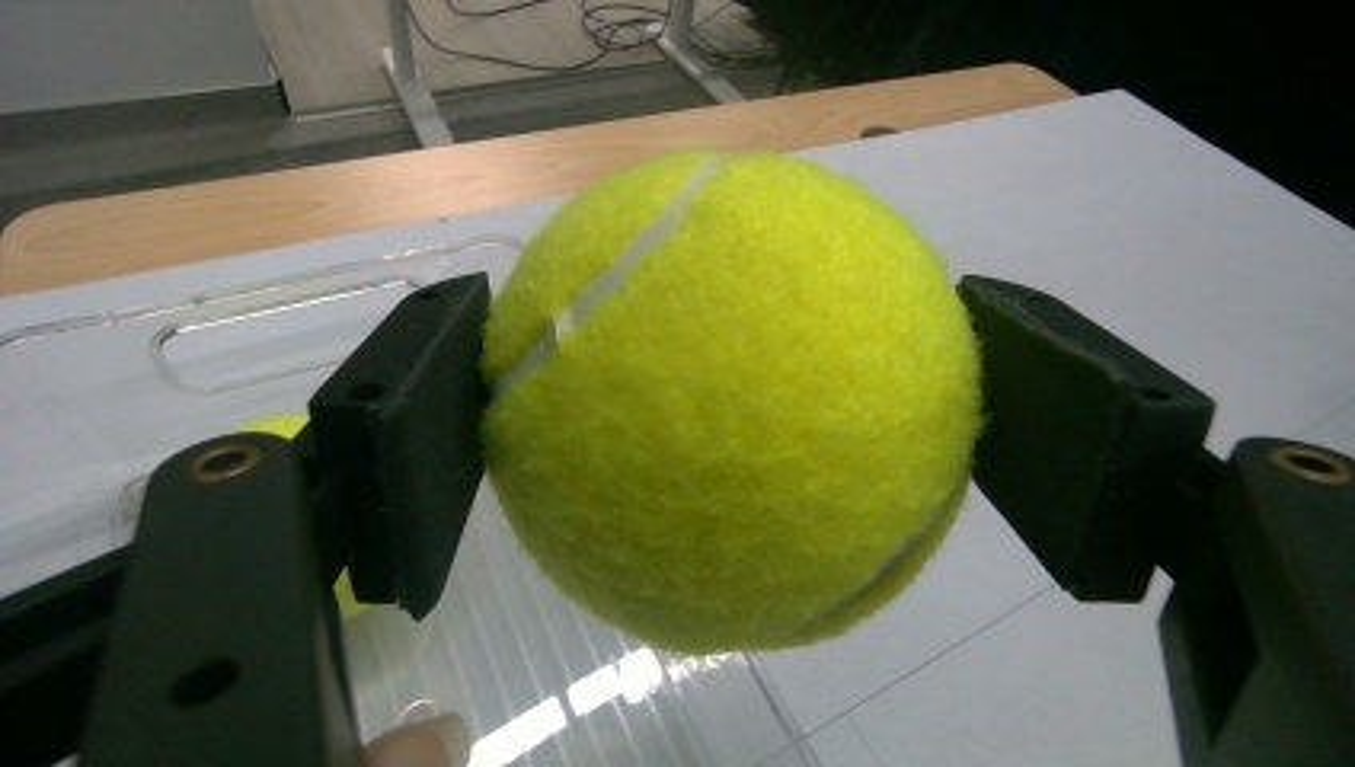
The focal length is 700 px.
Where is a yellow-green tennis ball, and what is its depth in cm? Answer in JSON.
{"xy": [730, 349], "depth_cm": 7.8}
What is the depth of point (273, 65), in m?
1.627
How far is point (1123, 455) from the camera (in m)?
0.077
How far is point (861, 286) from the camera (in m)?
0.082
